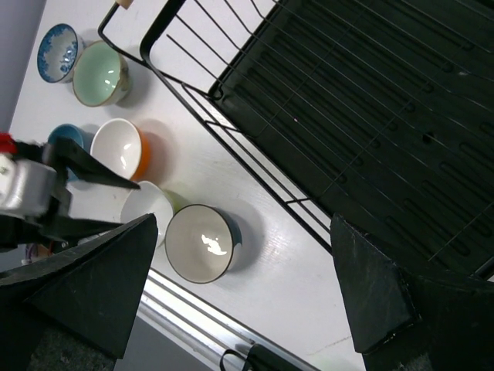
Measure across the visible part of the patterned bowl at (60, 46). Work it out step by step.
Physical size: about 12.1 cm
Opposite edges: (47, 82), (70, 26)
Size in the image = sqrt((70 - 47)^2 + (82 - 26)^2) = 61 px
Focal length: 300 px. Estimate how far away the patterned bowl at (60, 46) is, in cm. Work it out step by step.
Depth = focal length * physical size / size in the image = 300 * 12.1 / 61 = 59.5 cm
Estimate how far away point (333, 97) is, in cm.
40.5
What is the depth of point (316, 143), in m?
0.409
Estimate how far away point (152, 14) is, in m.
0.575
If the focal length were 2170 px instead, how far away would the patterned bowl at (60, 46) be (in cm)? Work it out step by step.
Depth = focal length * physical size / size in the image = 2170 * 12.1 / 61 = 430.4 cm
